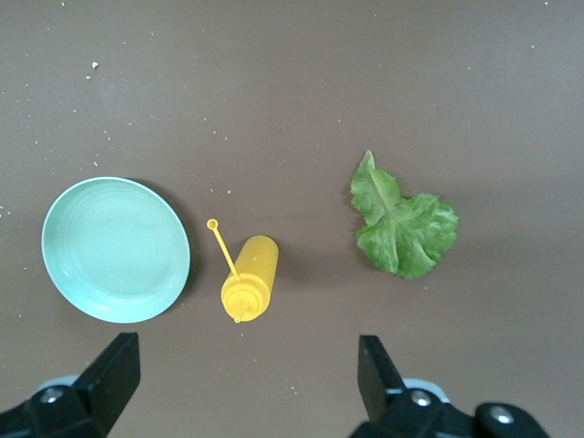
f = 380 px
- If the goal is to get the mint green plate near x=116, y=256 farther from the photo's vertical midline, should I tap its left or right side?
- Right.
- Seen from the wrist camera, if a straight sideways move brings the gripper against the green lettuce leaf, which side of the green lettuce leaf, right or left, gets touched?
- Left.
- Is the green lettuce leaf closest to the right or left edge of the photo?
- Right.
